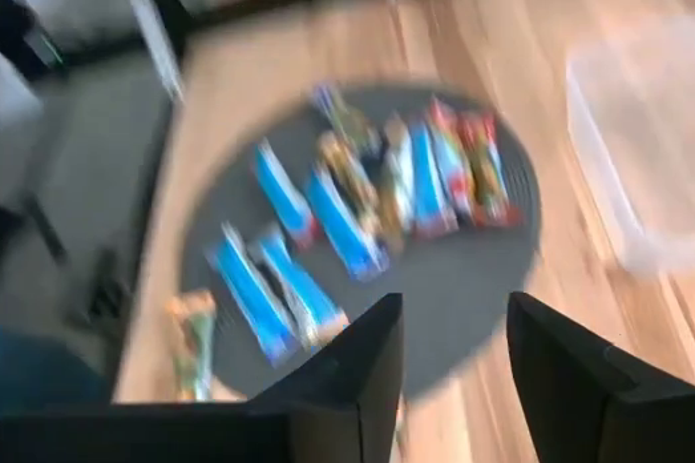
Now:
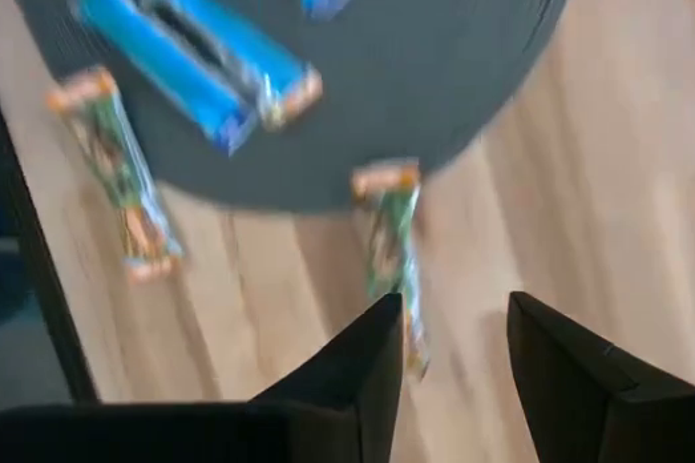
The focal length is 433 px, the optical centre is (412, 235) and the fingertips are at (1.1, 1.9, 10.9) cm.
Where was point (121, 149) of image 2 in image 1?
[200, 351]
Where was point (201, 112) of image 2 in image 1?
[263, 334]
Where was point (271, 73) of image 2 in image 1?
[314, 307]
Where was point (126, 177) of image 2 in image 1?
[194, 369]
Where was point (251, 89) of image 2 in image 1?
[299, 318]
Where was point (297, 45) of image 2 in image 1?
[336, 295]
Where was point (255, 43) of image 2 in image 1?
[310, 288]
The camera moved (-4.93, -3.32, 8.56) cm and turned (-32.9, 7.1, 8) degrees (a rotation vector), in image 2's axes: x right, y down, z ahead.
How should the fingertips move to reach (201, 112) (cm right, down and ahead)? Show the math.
Same point in image 1: (263, 334)
Lens distortion: small, but the point shifts too little to triangulate reliably
Depth by eye ≈ 26.5 cm
Right of the camera ≈ -13.1 cm
Down from the camera ≈ -7.6 cm
Offset = (right, down, depth) − fingertips = (-13.1, -7.6, 26.5) − (1.1, 1.9, 10.9) = (-14.2, -9.5, 15.6) cm
Between the fingers? no
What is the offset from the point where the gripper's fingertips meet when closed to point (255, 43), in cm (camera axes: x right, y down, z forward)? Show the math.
Same point in image 1: (310, 288)
Lens distortion: small, but the point shifts too little to triangulate reliably
Depth by eye ≈ 25.0 cm
Right of the camera ≈ -9.2 cm
Down from the camera ≈ -11.2 cm
Offset = (right, down, depth) − fingertips = (-9.2, -11.2, 25.0) − (1.1, 1.9, 10.9) = (-10.3, -13.1, 14.1) cm
Between the fingers? no
